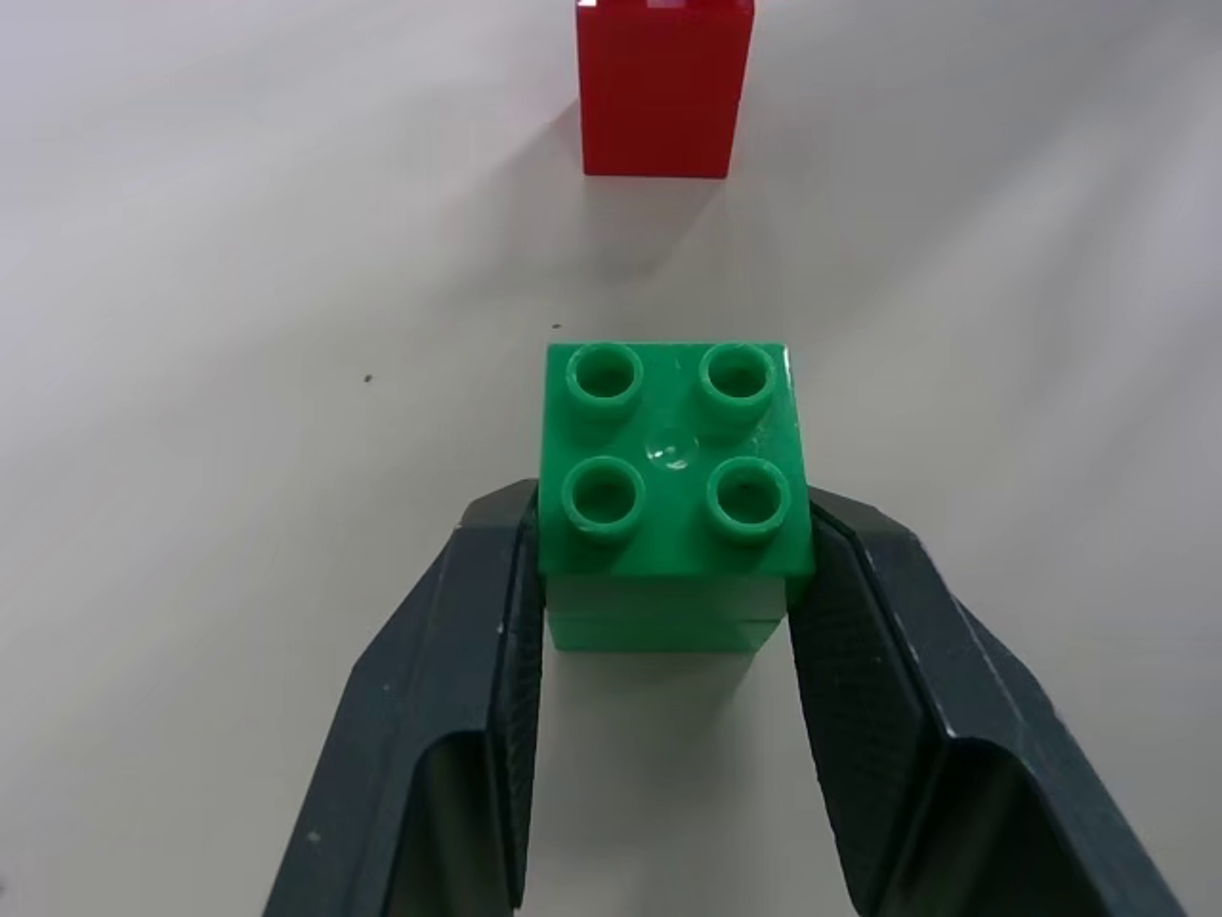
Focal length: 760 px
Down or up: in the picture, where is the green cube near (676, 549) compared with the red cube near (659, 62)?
Down.
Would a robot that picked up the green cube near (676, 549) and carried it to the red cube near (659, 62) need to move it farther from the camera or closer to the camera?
Farther.
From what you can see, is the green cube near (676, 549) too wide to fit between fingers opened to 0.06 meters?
No.
